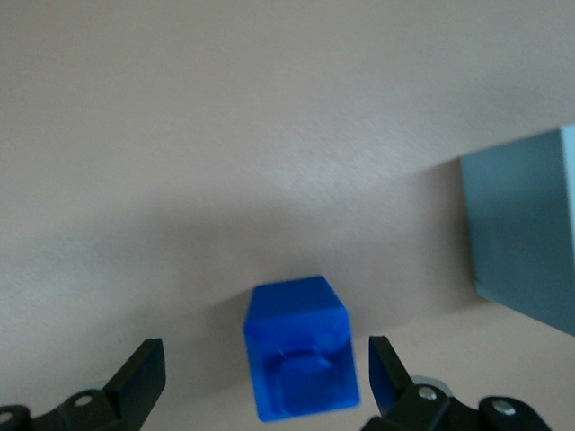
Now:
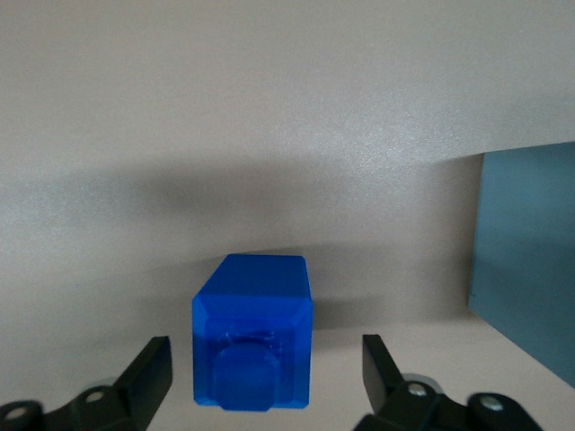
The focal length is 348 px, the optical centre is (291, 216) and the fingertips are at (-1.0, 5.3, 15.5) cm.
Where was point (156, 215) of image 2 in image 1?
[181, 260]
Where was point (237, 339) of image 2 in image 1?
[290, 353]
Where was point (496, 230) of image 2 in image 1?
[486, 219]
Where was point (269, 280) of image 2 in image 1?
[303, 299]
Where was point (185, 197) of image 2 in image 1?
[205, 241]
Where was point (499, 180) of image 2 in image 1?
[479, 177]
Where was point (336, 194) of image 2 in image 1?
[341, 214]
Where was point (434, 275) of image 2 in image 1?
[440, 269]
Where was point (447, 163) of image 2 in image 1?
[431, 171]
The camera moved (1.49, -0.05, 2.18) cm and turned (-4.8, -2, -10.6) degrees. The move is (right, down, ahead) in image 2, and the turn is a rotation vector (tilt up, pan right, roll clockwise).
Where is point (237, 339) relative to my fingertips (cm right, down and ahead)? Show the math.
In image 1: (290, 353)
Lens distortion: small
With the camera's turn undone = (290, 353) rotated by (4.8, 2, 10.6) degrees = (280, 319)
Parallax in x = 280 - 237 = 43 px
Pixels from centre = 280 - 291 = -11 px
Depth = (focal length · move right - pixels from centre · move ahead) / parallax = (348 · 1.49 - (-11) · 2.18) / 43 = (518.52 - (-23.98)) / 43 = 542.5 / 43 = 12.6 cm
Right of the camera = (x - centre x) · depth / focal length = (237 - 291) · 12.6 / 348 = -2.0 cm
Down from the camera = (y - centre y) · depth / focal length = (339 - 216) · 12.6 / 348 = 4.5 cm
Offset = (right, down, depth) - fingertips = (-2.0, 4.5, 12.6) - (-1.0, 5.3, 15.5) = (-1.0, -0.8, -2.9) cm
Would closing now pinch that exact spot? maybe
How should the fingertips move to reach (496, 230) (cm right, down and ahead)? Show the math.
In image 1: (486, 219)
Lens distortion: small
With the camera's turn undone = (486, 219) rotated by (4.8, 2, 10.6) degrees = (501, 227)
Parallax in x = 501 - 496 = 5 px, too small to triangulate
Estimated depth ≈ 17.4 cm
Right of the camera ≈ 10.4 cm
Down from the camera ≈ 0.7 cm
Offset = (right, down, depth) - fingertips = (10.4, 0.7, 17.4) - (-1.0, 5.3, 15.5) = (11.4, -4.6, 1.9) cm
Would closing now pinch that exact spot? no
